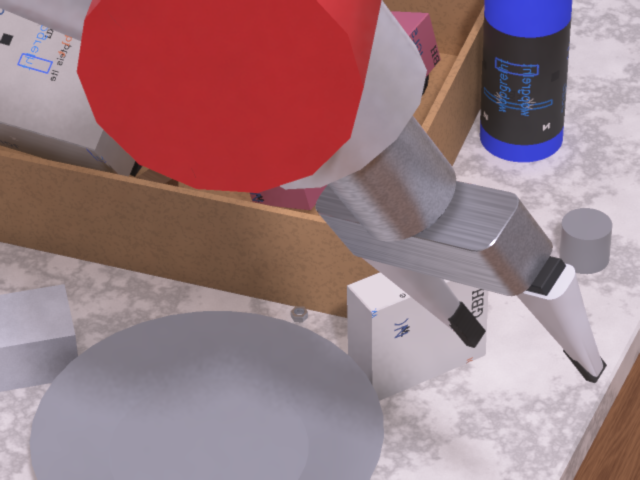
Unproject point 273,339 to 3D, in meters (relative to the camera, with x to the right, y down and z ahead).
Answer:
(-0.029, 0.061, 1.303)

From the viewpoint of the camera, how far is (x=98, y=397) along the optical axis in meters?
1.27

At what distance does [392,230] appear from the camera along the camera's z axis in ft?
2.83

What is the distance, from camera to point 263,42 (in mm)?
746

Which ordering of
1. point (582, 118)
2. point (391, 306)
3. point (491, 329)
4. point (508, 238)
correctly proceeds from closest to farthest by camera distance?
point (508, 238) < point (391, 306) < point (491, 329) < point (582, 118)

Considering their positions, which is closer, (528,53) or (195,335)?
(195,335)

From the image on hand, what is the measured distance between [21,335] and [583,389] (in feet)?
1.13

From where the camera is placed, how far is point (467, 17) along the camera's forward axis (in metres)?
1.53

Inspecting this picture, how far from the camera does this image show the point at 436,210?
2.822 ft

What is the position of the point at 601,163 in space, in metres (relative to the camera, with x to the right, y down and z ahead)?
(0.194, -0.053, 1.457)

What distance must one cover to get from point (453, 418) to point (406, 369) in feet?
0.14

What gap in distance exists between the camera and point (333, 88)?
2.475 feet

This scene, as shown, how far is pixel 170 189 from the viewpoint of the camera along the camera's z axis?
1324mm

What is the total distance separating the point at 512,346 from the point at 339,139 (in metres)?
0.57

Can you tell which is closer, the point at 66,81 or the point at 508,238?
the point at 508,238

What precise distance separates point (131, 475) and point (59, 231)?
21.4 centimetres

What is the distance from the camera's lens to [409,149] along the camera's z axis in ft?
2.77

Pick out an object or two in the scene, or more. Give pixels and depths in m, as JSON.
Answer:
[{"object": "cylinder", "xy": [586, 240], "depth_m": 1.350}]
